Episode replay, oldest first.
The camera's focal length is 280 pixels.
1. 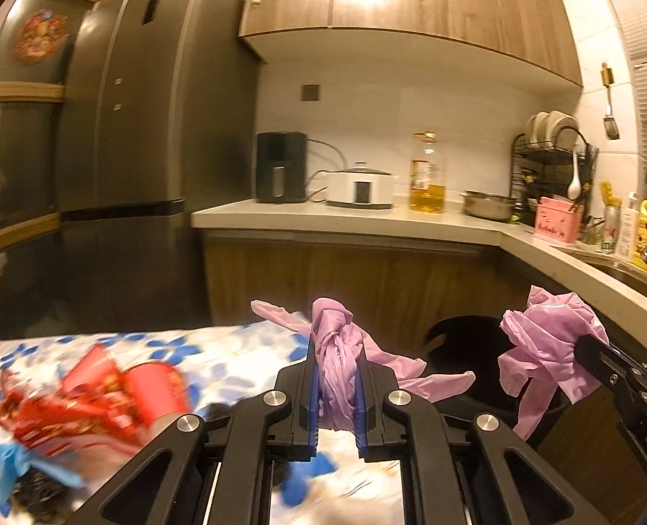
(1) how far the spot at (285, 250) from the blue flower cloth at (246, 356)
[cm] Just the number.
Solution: 48.2
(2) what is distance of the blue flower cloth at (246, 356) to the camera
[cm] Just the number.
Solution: 42.2
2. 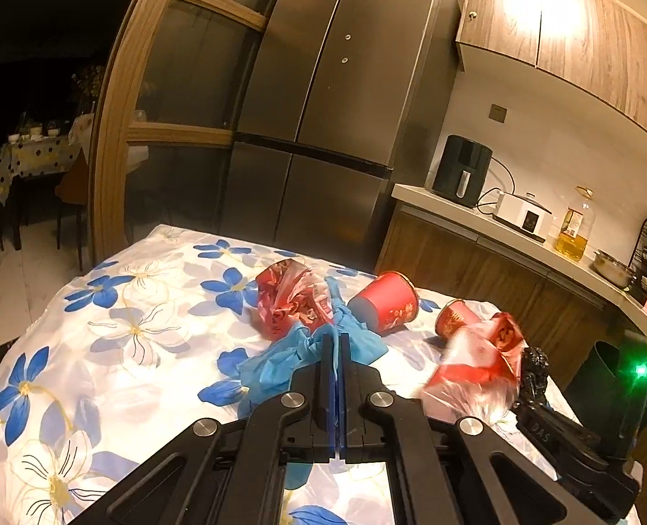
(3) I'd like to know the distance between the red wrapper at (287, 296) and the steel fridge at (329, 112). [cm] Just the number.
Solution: 81.7
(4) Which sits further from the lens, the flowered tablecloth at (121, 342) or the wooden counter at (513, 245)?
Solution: wooden counter
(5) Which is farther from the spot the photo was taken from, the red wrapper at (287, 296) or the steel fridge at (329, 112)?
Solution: steel fridge
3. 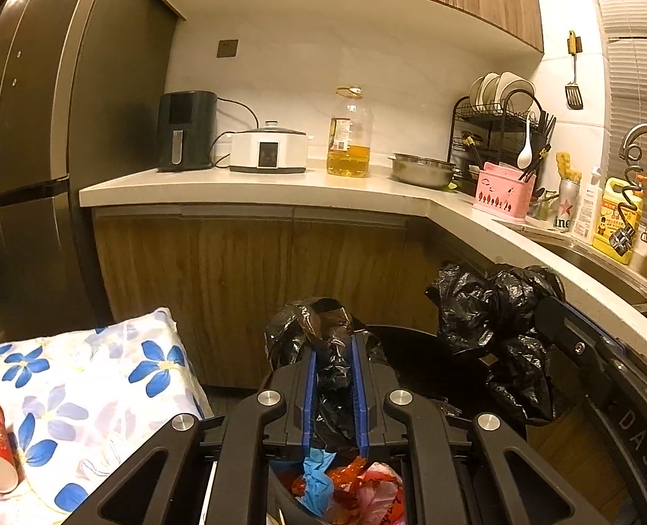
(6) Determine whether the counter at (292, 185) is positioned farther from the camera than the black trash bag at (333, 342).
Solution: yes
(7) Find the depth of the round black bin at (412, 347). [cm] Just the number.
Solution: 28.9
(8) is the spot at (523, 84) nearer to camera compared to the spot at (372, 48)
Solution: yes
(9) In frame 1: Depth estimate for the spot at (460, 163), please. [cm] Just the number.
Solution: 121.4
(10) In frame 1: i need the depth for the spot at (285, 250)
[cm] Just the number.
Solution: 86.7
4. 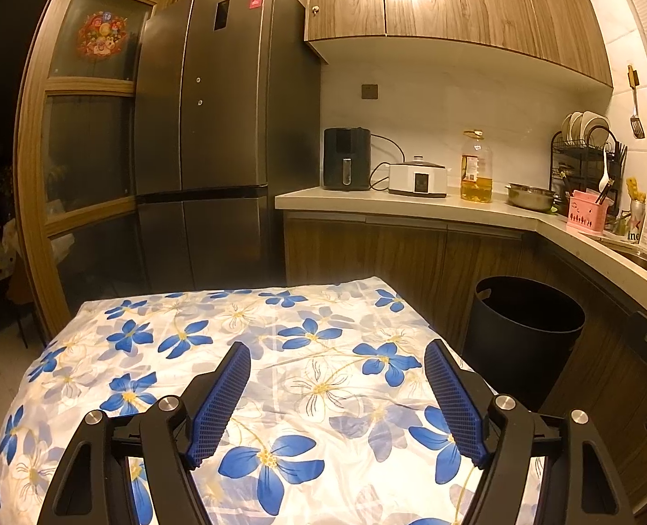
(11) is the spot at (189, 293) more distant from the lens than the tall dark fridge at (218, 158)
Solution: no
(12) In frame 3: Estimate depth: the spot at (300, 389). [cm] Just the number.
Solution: 8.1
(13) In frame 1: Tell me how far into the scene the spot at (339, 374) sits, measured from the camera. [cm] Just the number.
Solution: 10.1
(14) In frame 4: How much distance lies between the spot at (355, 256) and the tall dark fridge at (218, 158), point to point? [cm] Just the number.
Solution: 61.9
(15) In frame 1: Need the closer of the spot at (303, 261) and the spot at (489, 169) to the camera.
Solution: spot at (303, 261)
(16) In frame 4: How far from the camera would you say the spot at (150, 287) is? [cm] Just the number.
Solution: 125.8
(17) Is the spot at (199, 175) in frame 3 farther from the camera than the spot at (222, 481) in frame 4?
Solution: yes
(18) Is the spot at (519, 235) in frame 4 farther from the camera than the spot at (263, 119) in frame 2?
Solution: no
